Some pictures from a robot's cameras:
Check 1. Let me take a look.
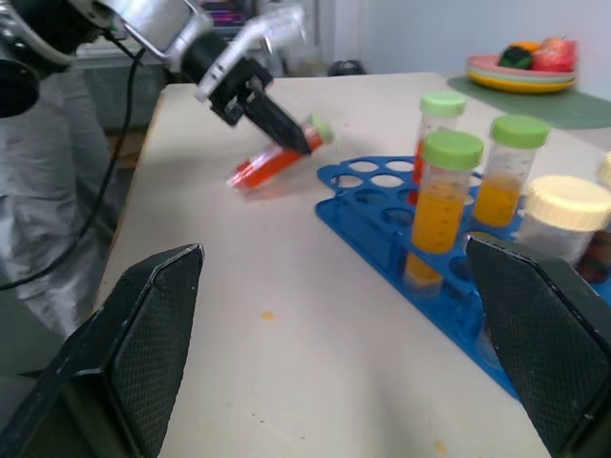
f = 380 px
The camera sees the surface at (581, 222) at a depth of 16 centimetres.
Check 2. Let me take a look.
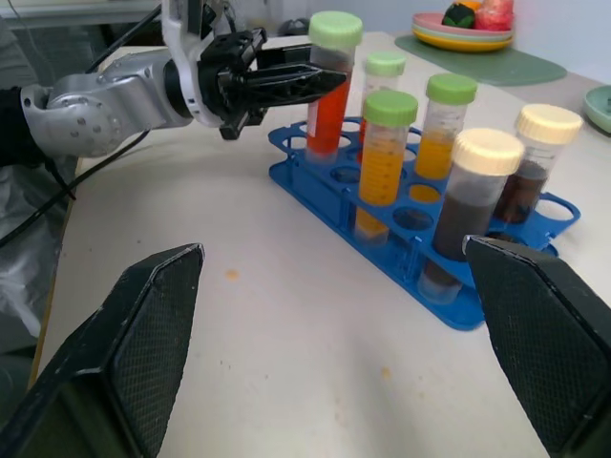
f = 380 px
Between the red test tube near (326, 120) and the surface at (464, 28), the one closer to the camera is the red test tube near (326, 120).
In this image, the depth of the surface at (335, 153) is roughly 32 centimetres.
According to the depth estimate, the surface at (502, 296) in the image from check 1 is 8 centimetres from the camera.
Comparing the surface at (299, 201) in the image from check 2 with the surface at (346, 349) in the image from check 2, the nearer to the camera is the surface at (346, 349) in the image from check 2.
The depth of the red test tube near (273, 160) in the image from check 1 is 37 centimetres.
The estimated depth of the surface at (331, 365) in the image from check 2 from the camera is 22 centimetres.
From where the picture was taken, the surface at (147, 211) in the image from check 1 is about 38 centimetres away.
